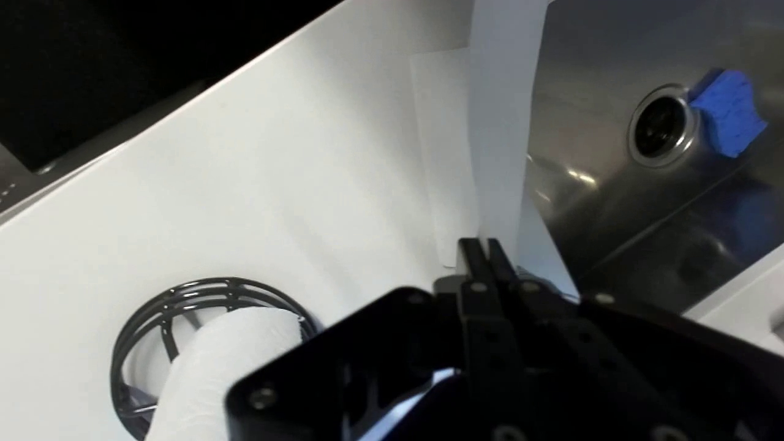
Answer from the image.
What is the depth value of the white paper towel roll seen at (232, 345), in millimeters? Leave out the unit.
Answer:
306
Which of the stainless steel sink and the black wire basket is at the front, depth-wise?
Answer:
black wire basket
